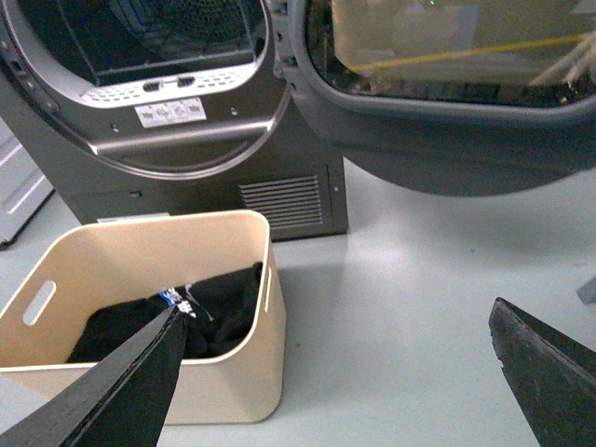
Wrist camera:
When the point at [406, 426] and the point at [167, 106] are compared by camera distance, the farther is the point at [167, 106].
Of the point at [336, 207] and the point at [228, 410], the one farther from the camera is the point at [336, 207].
The z-distance from the camera to the point at [227, 94] is 634 millimetres.
